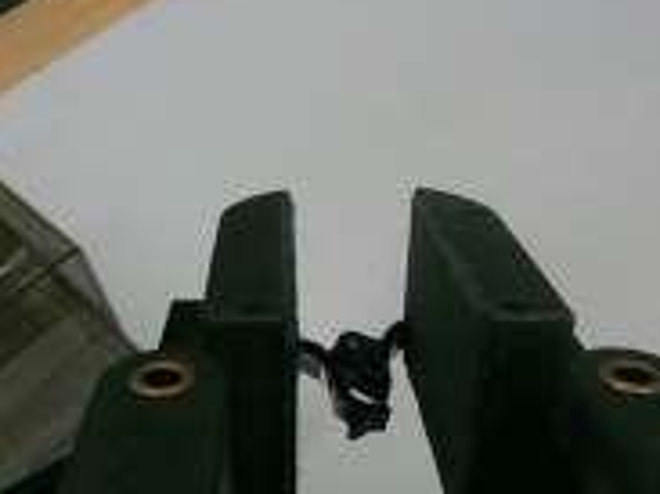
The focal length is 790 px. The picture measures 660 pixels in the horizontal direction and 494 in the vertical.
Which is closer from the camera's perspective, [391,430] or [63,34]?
[391,430]

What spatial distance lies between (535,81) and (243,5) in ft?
0.579

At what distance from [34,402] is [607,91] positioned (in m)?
0.299

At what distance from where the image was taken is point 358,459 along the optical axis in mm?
278

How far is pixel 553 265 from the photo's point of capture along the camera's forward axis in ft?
1.067

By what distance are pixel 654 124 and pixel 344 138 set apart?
14.3cm

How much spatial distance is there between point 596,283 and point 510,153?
0.262 feet

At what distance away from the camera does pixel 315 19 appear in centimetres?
44.8

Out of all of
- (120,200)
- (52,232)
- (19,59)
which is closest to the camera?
(52,232)

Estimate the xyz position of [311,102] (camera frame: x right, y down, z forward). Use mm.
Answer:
(-10, -73, 404)

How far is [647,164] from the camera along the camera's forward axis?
1.168 feet

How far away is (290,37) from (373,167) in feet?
0.374

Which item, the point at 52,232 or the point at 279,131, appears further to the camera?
the point at 279,131

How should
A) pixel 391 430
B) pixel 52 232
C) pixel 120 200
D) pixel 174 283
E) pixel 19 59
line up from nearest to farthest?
pixel 52 232
pixel 391 430
pixel 174 283
pixel 120 200
pixel 19 59

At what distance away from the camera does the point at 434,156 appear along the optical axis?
0.371m

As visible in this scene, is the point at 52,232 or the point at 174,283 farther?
the point at 174,283

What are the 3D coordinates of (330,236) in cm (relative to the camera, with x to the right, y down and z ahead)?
(-0.1, -0.4, 34.6)

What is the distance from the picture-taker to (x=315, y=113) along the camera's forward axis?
0.398 meters

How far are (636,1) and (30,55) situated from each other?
35.1 cm

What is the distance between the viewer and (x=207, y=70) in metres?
0.430

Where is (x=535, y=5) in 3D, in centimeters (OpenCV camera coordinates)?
(11.0, -13.0, 43.6)

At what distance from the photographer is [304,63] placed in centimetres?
42.4

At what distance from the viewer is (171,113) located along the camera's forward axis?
40.9 centimetres
